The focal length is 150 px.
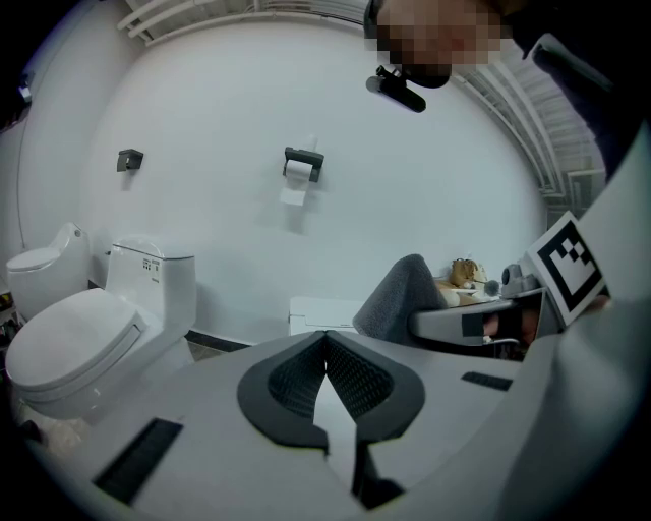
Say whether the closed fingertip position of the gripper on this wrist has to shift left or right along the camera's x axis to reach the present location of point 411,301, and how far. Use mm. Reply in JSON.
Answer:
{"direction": "right", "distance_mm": 79}

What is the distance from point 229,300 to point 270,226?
1.431 feet

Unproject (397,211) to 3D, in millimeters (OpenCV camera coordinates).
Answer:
(376, -250, 738)

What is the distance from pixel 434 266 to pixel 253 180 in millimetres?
1102

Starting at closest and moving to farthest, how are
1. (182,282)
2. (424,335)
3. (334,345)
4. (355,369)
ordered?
(355,369) < (334,345) < (424,335) < (182,282)

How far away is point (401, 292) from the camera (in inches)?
5.55

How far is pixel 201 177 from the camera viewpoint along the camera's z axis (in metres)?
0.577

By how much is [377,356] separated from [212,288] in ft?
2.833

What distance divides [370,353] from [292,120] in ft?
2.963

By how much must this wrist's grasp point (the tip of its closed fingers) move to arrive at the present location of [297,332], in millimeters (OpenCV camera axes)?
(-84, 152, 294)

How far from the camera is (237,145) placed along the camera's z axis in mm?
575

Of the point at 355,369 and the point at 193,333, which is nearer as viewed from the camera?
the point at 355,369

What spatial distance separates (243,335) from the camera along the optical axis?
0.745 metres

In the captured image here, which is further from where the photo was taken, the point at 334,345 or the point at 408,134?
the point at 408,134

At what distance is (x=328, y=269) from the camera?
0.740 metres

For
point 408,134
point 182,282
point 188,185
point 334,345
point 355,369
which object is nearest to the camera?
point 355,369

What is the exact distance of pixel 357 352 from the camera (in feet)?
0.251

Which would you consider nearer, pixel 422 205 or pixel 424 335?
pixel 424 335

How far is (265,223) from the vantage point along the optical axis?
2.181ft

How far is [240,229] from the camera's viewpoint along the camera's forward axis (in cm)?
65.3

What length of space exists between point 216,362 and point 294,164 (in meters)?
0.645

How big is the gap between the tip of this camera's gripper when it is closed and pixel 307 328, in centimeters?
36.4

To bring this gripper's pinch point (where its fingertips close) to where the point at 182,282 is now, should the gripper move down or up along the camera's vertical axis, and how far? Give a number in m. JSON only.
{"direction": "down", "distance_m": 0.030}

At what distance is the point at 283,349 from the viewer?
8.2cm

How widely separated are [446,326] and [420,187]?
2.910ft

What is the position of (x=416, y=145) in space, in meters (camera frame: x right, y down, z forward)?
(0.523, -0.653, 0.681)

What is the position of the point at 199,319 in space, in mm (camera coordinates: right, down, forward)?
(-704, 339, 696)
